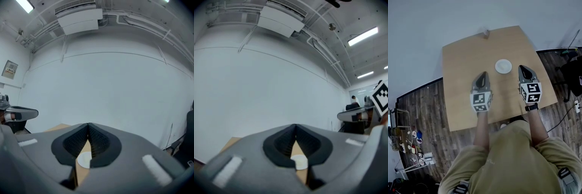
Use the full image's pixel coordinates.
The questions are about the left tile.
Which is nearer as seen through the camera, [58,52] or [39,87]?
[39,87]

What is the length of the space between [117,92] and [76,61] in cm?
94.2

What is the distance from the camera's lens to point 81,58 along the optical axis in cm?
95.9

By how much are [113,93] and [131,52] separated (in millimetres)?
995

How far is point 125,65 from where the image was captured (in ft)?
2.918

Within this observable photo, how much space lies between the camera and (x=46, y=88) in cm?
92.3

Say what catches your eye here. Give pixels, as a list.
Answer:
- dish [84, 159]

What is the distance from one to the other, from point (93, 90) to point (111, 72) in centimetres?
42.2

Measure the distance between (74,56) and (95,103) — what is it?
103.3 cm

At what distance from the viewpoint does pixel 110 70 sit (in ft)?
2.922

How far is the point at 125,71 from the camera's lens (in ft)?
2.869

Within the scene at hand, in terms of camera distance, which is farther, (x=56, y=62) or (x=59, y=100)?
(x=56, y=62)

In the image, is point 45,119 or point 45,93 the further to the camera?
point 45,93

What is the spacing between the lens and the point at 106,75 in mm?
883

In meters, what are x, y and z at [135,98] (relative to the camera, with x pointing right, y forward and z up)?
(0.582, 0.810, -0.022)

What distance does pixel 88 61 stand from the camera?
0.940 m

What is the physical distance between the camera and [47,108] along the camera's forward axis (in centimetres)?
86.2

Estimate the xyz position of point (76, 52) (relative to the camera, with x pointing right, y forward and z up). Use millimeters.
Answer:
(-410, 994, 950)
